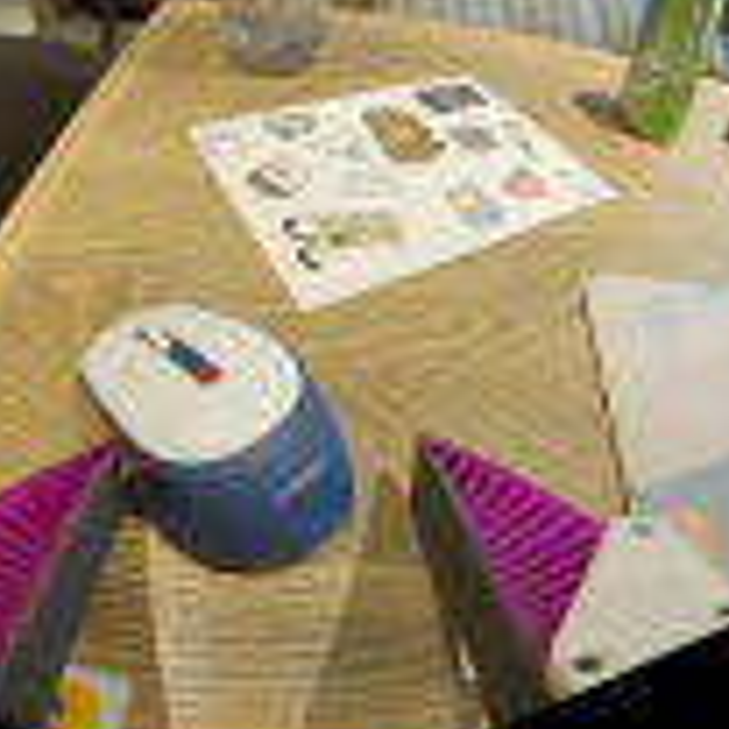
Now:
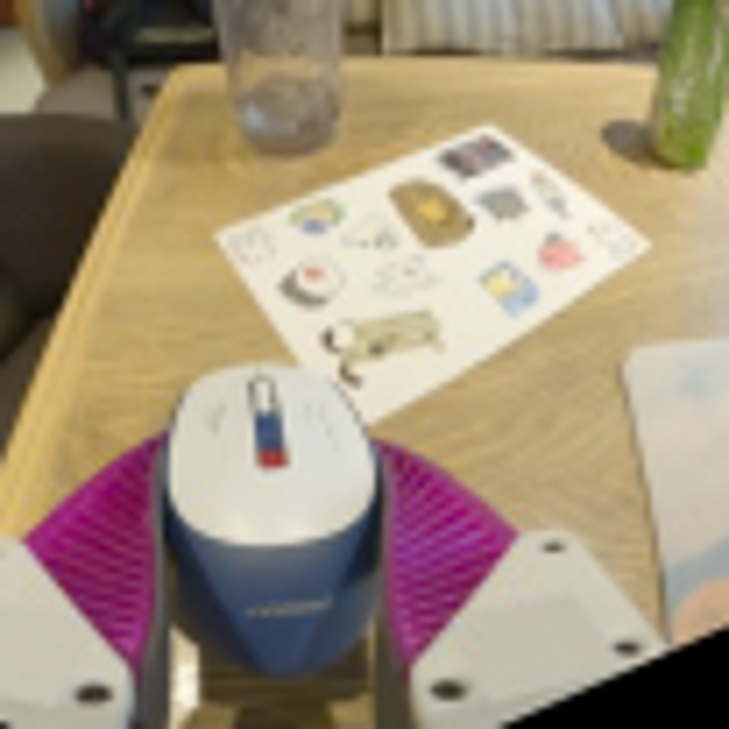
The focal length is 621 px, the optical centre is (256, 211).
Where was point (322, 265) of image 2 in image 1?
[289, 164]
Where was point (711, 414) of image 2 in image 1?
[673, 347]
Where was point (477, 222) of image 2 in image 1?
[447, 149]
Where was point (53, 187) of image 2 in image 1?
[31, 105]
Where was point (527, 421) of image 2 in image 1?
[484, 323]
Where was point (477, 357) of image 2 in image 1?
[437, 260]
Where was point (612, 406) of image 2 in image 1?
[571, 323]
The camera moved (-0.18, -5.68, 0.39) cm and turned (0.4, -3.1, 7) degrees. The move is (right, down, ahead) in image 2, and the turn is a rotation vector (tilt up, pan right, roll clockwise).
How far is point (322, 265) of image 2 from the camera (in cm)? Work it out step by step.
Match in image 1: (289, 164)
Lens distortion: small
Corrected for the turn = (289, 164) rotated by (-0.4, 3.1, -7) degrees = (317, 162)
Parallax in y = 162 - 265 = -103 px
Pixels from centre = 162 - 211 = -49 px
Depth = (focal length * move down - pixels from centre * move ahead) / parallax = (621 * (-5.68) - (-49) * 0.39) / (-103) = (-3527.28 - (-19.11)) / (-103) = -3508.17 / (-103) = 34.1 cm
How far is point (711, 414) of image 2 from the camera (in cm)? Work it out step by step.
Match in image 1: (673, 347)
Lens distortion: too large to triangulate
Estimated depth: about 22.5 cm
